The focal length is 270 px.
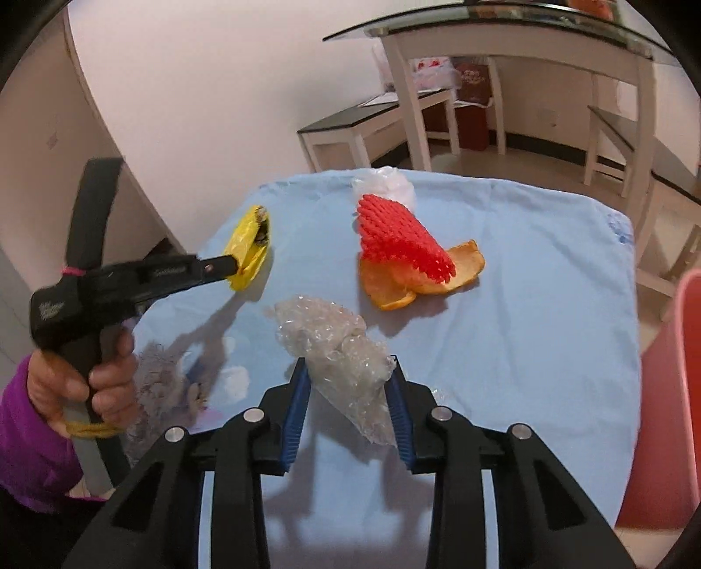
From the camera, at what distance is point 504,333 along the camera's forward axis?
0.15 metres

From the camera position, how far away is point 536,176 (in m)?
1.06

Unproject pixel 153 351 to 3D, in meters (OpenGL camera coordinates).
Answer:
(-0.226, -0.063, -0.247)

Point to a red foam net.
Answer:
(398,241)

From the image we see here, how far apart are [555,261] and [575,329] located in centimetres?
6.6

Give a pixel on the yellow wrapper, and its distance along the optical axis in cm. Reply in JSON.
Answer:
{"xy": [247, 244], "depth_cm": 24.1}

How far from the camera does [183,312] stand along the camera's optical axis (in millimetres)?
276

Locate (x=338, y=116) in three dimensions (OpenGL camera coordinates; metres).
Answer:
(-0.044, 0.770, -0.968)

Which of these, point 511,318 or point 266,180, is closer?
point 511,318

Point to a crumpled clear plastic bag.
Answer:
(332, 345)

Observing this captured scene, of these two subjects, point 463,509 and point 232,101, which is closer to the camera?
point 463,509

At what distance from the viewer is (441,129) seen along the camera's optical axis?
1.43 metres

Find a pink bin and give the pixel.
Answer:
(675,394)

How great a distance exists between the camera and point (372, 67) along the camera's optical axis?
3.482 feet

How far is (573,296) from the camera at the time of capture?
0.15 metres

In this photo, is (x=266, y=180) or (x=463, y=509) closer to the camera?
(x=463, y=509)

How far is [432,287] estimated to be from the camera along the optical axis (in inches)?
7.07

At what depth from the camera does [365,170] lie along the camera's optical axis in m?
0.33

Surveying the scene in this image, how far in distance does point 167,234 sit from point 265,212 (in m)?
0.84

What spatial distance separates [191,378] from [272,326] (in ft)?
0.31

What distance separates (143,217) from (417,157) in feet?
6.58
